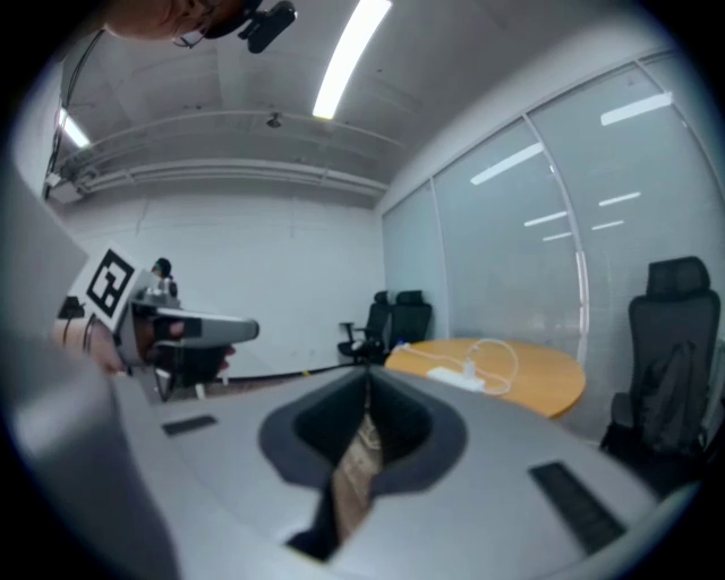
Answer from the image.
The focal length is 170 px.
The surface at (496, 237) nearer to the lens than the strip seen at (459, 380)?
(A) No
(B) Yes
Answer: (A)
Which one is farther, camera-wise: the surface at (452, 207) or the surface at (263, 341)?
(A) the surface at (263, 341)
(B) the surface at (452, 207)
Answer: (A)
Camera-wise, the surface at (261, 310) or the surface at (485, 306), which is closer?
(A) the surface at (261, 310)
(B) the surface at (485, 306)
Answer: (B)
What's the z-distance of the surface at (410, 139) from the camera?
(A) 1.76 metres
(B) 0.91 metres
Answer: (A)
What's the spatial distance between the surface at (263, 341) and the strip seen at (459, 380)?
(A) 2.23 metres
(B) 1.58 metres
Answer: (A)
